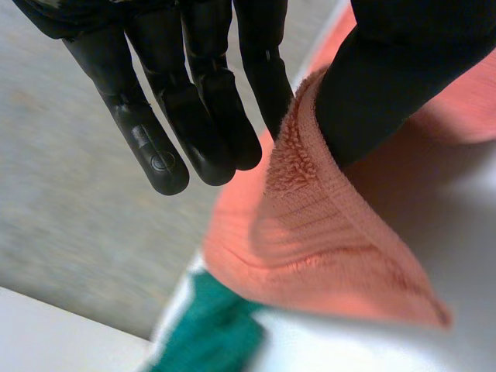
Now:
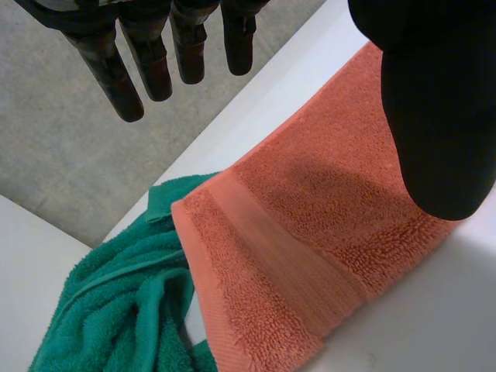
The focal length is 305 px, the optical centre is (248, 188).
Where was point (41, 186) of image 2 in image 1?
[88, 288]
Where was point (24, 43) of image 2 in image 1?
[52, 160]
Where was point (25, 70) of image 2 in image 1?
[56, 183]
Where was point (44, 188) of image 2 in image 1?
[91, 289]
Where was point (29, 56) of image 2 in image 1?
[58, 169]
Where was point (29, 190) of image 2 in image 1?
[77, 294]
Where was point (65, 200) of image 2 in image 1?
[113, 296]
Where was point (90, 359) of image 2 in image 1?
out of view
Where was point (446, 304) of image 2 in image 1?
out of view
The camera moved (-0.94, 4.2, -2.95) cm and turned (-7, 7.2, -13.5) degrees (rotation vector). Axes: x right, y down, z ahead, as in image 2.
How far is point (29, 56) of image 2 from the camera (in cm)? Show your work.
Same point in image 1: (58, 169)
Lens distortion: small
With the camera's turn undone = (58, 169) rotated by (7, -7.2, 13.5) degrees = (10, 73)
Parallax in x = 10 − 29 = -19 px
Pixels from centre = 10 − 248 = -238 px
Depth = (focal length × move right − pixels from centre × move ahead) ÷ parallax = (305 × (-0.94) − (-238) × (-2.95)) ÷ (-19) = (-286.7 − 702.1) ÷ (-19) = -988.8 ÷ (-19) = 52.0 cm
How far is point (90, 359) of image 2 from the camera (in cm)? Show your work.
Same point in image 1: out of view, so can't triangulate
Estimated depth ≈ 19.3 cm
